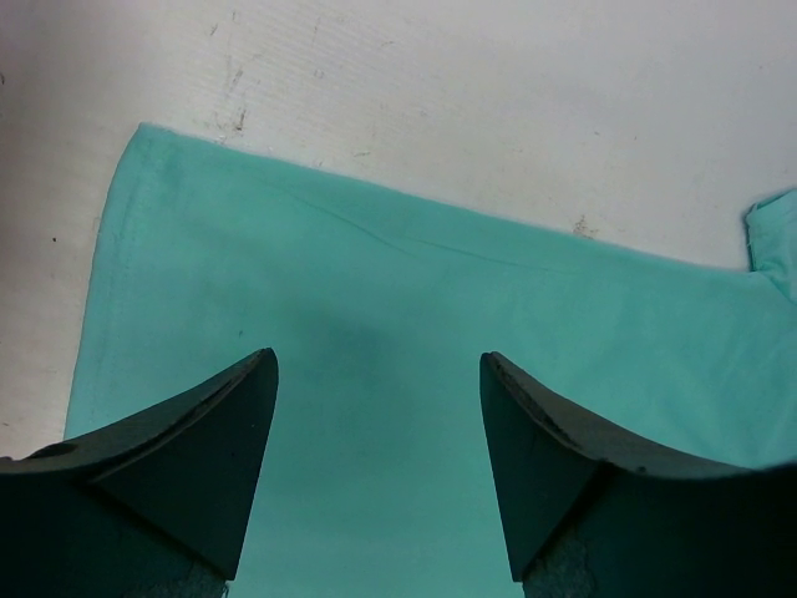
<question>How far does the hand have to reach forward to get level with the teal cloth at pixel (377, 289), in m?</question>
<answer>0.083</answer>
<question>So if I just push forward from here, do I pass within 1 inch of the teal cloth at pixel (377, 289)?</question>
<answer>No.</answer>
